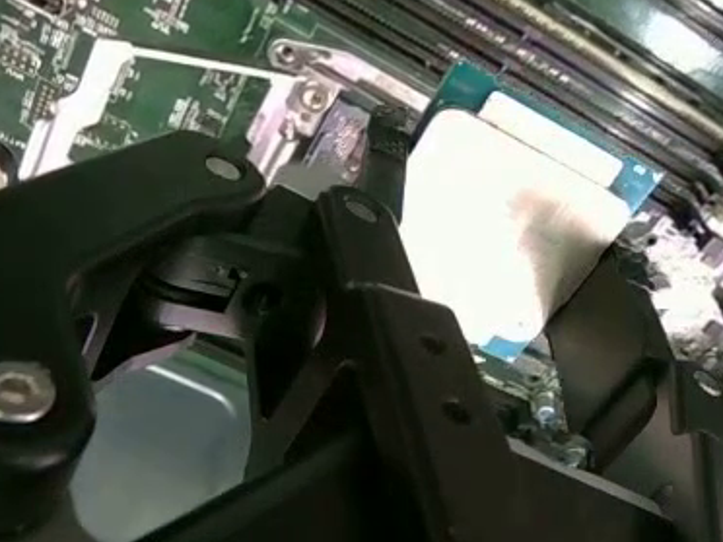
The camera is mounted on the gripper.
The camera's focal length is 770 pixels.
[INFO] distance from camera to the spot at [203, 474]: 9.9 inches
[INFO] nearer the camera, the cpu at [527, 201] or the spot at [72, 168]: The spot at [72, 168]
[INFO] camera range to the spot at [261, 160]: 9.0 inches
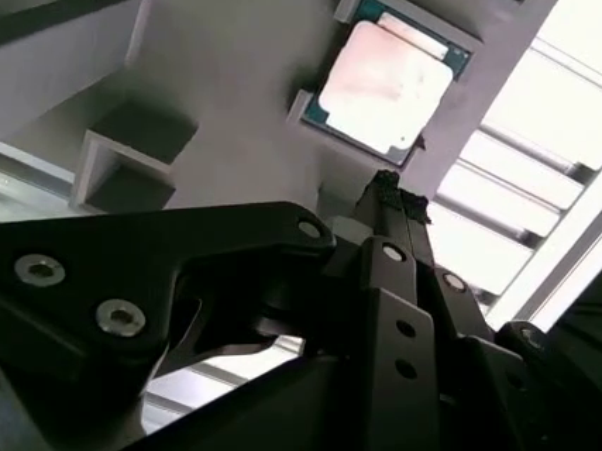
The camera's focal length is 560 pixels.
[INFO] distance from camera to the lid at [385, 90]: 8.7 inches
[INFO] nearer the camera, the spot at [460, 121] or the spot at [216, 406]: The spot at [216, 406]
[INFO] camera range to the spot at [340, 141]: 9.3 inches
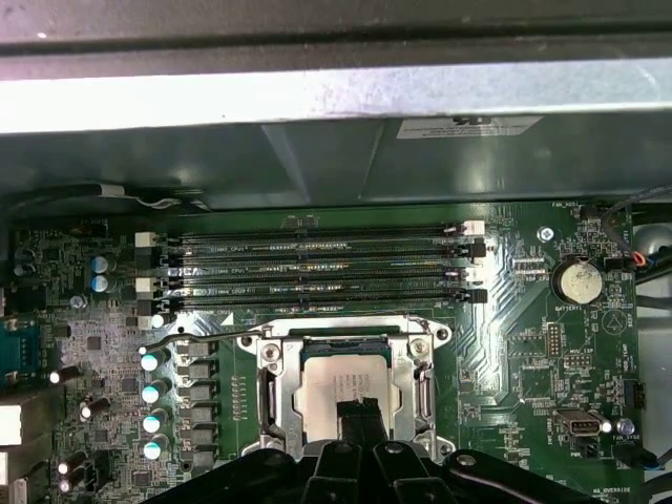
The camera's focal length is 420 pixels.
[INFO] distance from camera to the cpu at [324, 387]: 7.6 inches
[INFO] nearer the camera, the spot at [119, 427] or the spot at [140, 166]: The spot at [140, 166]
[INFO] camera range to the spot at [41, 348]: 7.9 inches
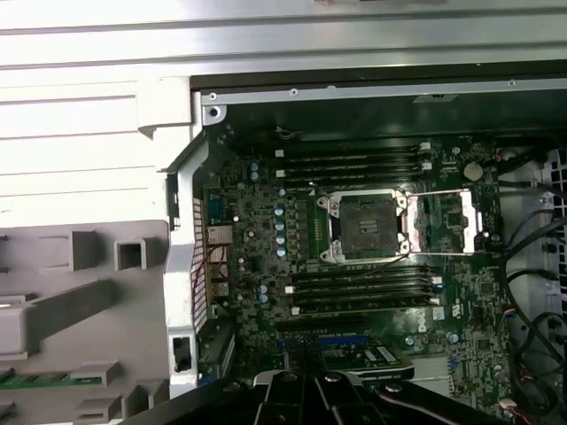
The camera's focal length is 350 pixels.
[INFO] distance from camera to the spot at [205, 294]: 12.7 inches
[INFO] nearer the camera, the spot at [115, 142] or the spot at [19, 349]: The spot at [19, 349]
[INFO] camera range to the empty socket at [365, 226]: 14.3 inches
